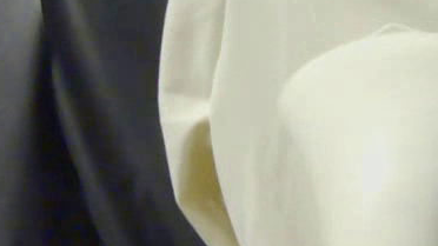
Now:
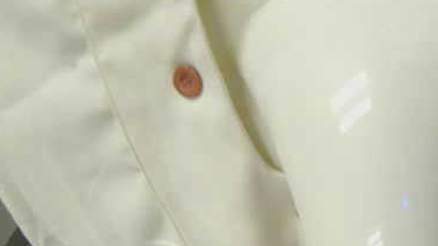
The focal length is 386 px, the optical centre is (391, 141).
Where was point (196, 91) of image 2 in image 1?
out of view
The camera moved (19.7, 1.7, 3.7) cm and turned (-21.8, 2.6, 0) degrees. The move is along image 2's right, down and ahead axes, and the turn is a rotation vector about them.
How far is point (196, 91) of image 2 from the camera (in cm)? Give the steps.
Same point in image 1: out of view, so can't triangulate
Depth ≈ 15.2 cm
